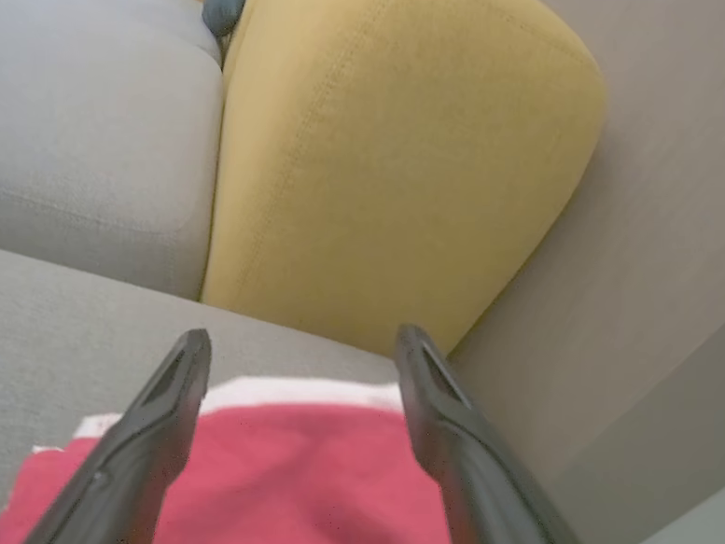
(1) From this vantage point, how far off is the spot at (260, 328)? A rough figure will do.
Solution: 0.39 meters
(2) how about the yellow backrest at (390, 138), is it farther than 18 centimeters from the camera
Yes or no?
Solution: Yes
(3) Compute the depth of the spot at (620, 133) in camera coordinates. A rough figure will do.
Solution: 0.51 meters
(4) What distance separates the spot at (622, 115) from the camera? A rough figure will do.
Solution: 0.52 meters
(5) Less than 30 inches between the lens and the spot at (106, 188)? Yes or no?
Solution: Yes
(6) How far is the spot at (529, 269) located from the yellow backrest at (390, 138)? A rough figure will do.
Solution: 0.25 meters
